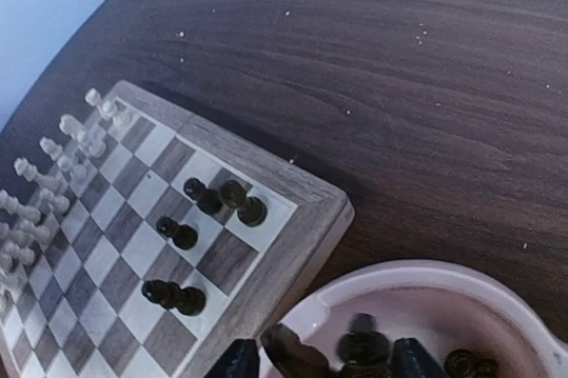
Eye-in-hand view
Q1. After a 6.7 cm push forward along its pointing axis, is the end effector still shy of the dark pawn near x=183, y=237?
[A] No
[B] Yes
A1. [B] Yes

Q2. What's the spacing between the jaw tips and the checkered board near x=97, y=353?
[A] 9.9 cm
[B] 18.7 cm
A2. [B] 18.7 cm

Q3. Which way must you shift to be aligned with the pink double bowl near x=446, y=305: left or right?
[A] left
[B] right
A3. [B] right

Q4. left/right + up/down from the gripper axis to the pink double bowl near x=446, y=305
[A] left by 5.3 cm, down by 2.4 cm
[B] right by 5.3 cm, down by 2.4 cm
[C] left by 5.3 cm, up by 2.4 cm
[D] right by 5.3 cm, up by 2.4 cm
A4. [B] right by 5.3 cm, down by 2.4 cm

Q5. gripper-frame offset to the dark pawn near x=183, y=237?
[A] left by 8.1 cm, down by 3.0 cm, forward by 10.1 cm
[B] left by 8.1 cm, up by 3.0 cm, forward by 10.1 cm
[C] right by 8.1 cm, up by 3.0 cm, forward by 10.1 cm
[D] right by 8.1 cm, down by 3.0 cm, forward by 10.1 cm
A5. [A] left by 8.1 cm, down by 3.0 cm, forward by 10.1 cm

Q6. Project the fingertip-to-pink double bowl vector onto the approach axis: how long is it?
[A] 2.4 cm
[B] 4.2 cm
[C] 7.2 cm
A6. [B] 4.2 cm

